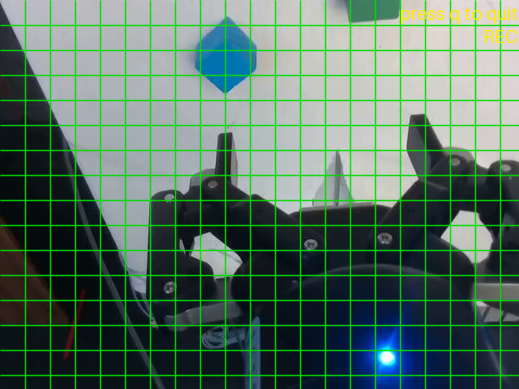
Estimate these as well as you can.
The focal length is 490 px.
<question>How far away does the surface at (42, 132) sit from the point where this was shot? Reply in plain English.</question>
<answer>In camera coordinates, the surface at (42, 132) has a depth of 59.9 inches.</answer>
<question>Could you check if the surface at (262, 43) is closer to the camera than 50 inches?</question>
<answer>Yes.</answer>
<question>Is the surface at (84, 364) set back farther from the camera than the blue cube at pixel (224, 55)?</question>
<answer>Yes.</answer>
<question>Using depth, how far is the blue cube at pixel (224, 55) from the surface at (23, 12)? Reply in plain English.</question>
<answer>Taking depth into account, the blue cube at pixel (224, 55) and the surface at (23, 12) are 9.3 inches apart.</answer>
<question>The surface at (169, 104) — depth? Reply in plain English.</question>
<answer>The distance from the camera to the surface at (169, 104) is 25.6 inches.</answer>
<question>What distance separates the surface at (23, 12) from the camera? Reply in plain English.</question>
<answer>The range from the camera to the surface at (23, 12) is 22.0 inches.</answer>
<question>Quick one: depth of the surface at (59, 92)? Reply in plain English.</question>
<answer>The z-distance from the camera to the surface at (59, 92) is 25.1 inches.</answer>
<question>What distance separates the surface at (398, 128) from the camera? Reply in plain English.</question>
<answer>The camera's distance to the surface at (398, 128) comes out to 26.3 inches.</answer>
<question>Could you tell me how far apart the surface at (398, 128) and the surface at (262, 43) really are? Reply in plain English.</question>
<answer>A string stretched from the surface at (398, 128) to the surface at (262, 43) would measure 8.7 inches.</answer>
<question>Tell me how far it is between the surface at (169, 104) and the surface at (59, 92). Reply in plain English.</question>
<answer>The estimated distance from the surface at (59, 92) to the surface at (169, 104) is 5.5 inches.</answer>
